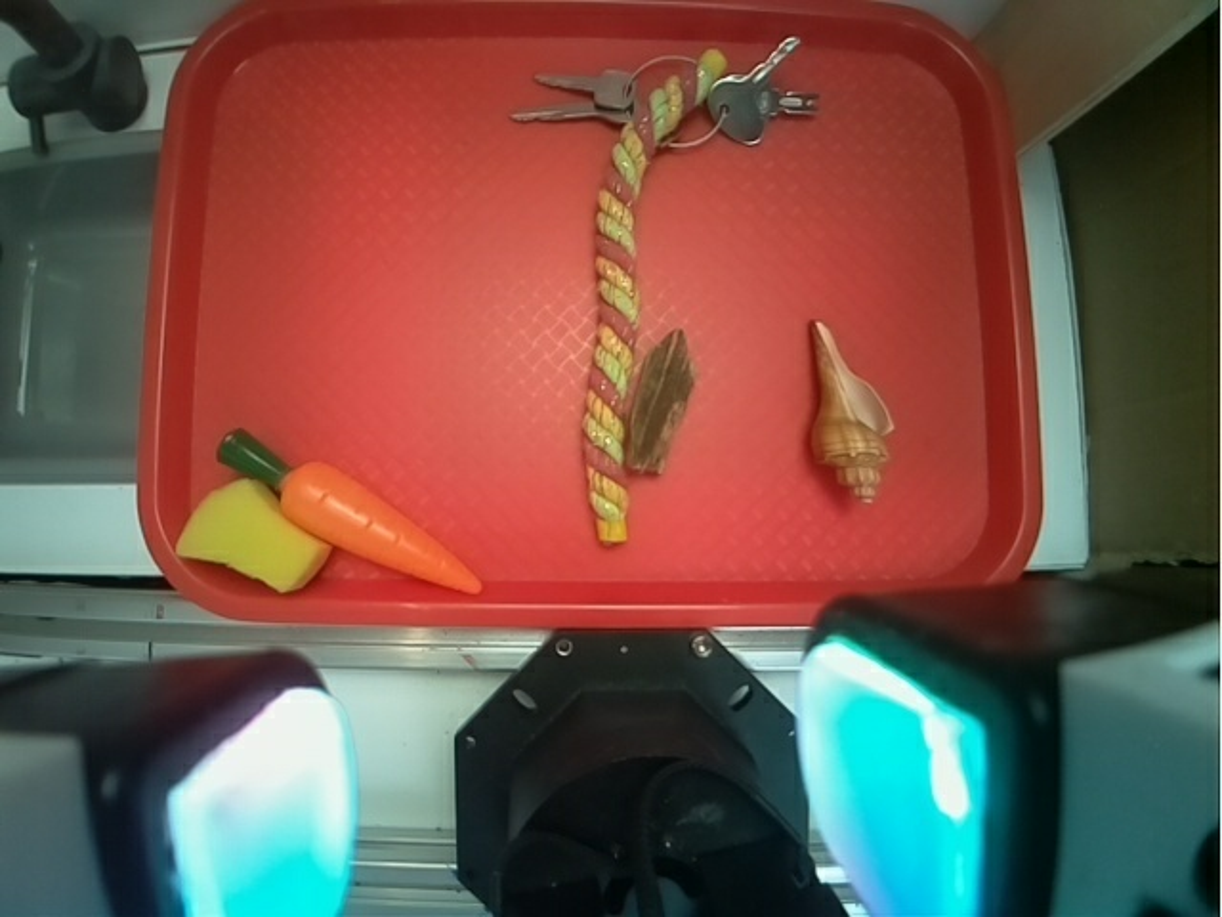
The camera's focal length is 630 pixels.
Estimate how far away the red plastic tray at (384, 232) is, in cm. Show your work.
Actual size ≈ 41.0 cm
Edges: (147, 313), (1026, 313)
Size in the image = 1026 − 147 = 879 px
Distance = focal length × actual size ÷ size in the image = 630 × 41.0 ÷ 879 = 29.4 cm
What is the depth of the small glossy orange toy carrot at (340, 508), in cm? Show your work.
Actual size ≈ 12.6 cm
Edges: (217, 447), (477, 577)
Size in the image = √((477 − 217)² + (577 − 447)²) = 291 px
Distance = focal length × actual size ÷ size in the image = 630 × 12.6 ÷ 291 = 27.3 cm
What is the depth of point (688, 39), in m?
0.306
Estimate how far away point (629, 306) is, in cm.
28.4
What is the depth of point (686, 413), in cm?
29.4
